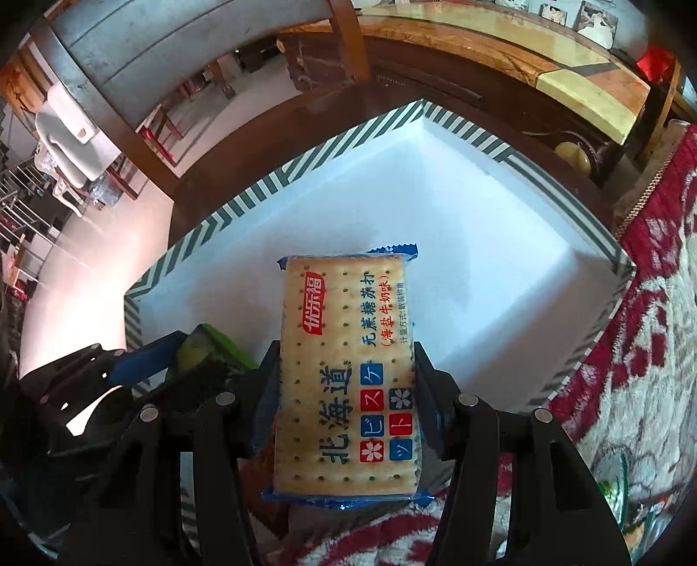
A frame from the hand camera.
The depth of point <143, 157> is 23.0 centimetres.
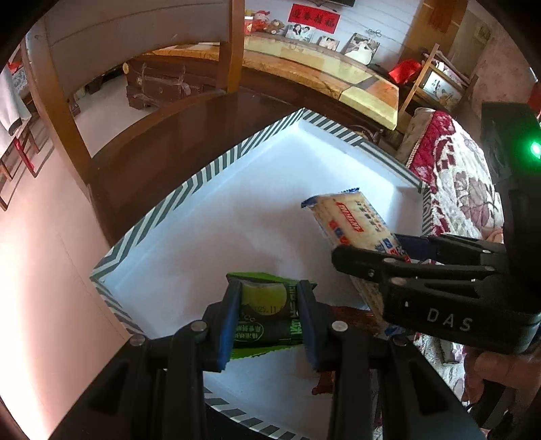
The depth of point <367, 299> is 12.0 centimetres.
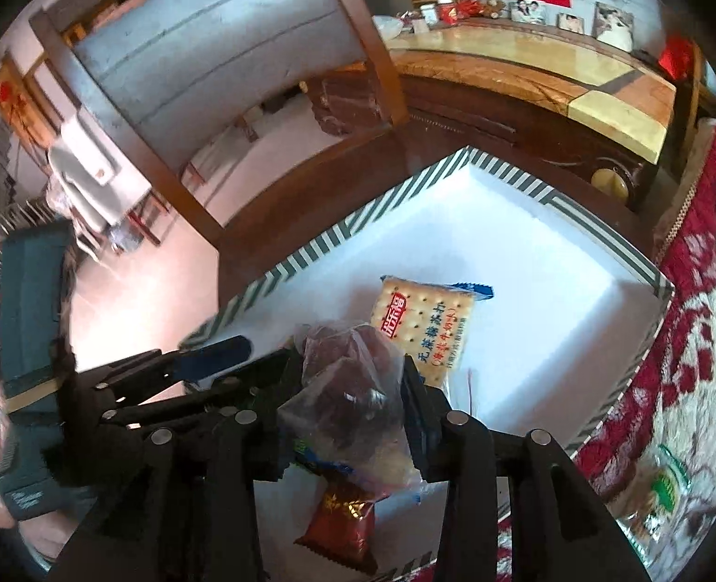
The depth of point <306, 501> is 14.6 centimetres.
